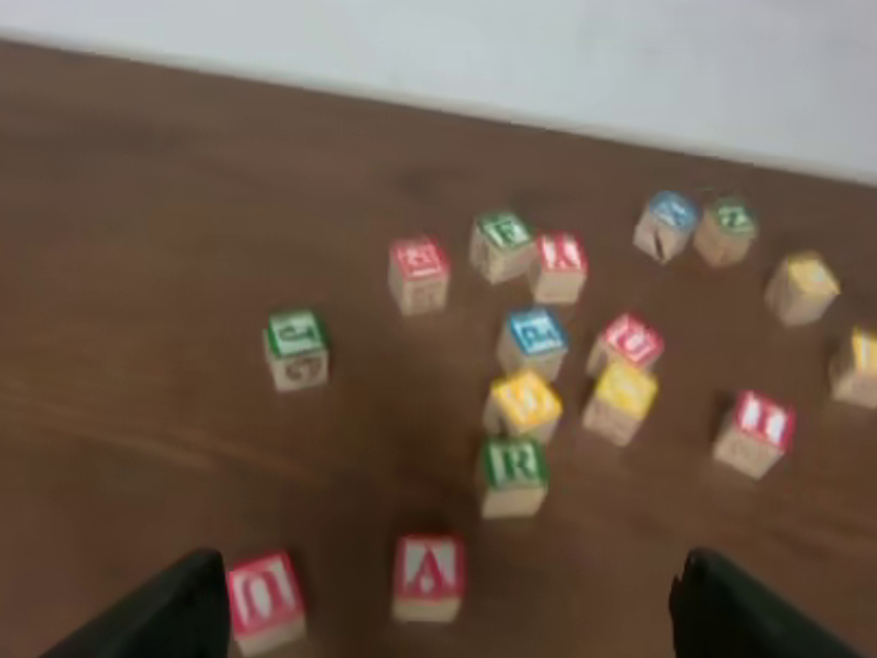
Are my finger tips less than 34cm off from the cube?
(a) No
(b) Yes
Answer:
b
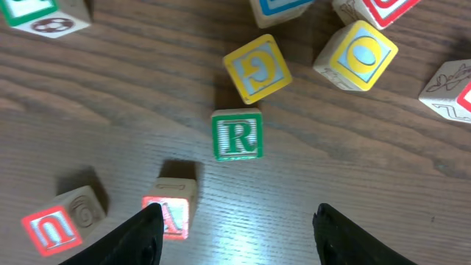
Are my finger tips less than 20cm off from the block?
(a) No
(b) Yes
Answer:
b
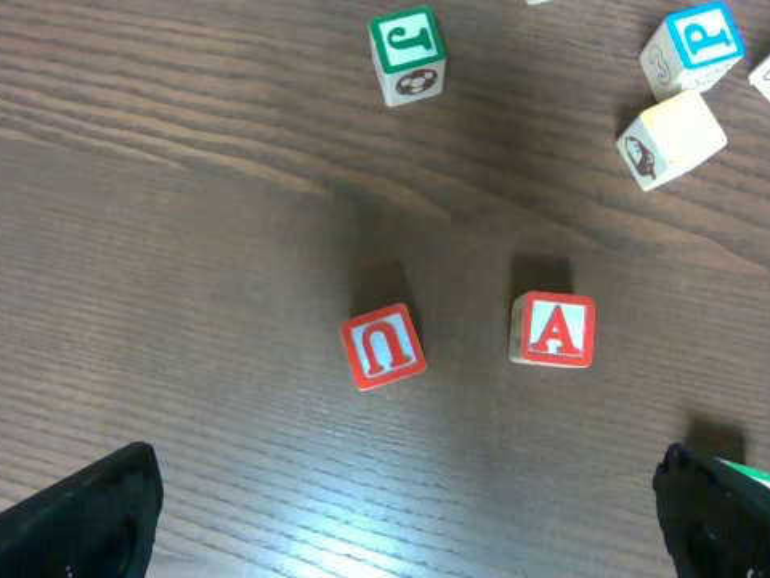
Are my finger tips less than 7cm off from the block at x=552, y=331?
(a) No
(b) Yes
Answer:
a
